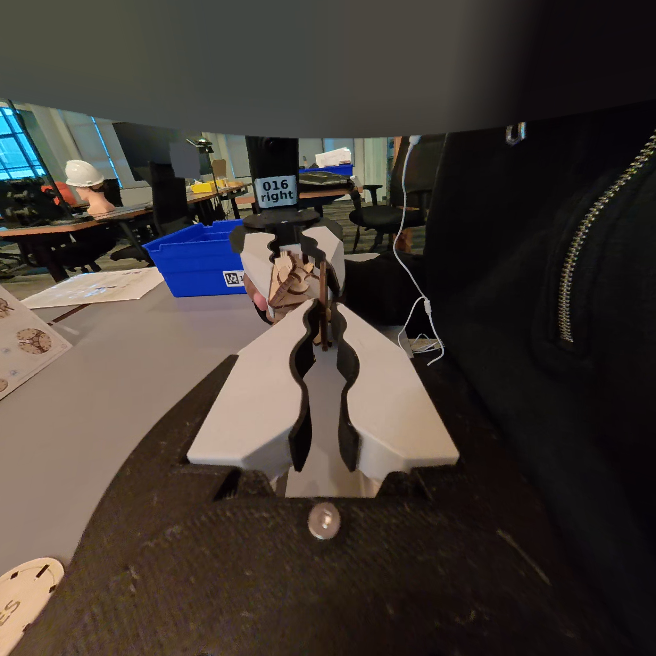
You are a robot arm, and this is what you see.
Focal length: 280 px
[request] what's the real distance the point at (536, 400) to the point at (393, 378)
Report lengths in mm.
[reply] roughly 150 mm
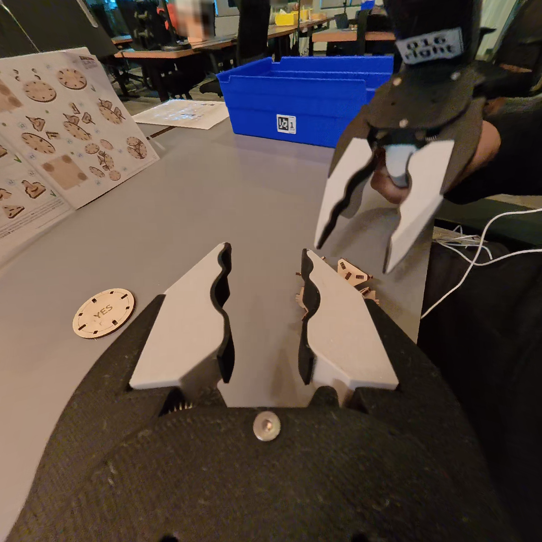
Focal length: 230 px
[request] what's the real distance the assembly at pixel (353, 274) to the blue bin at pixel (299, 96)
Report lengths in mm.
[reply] roughly 355 mm
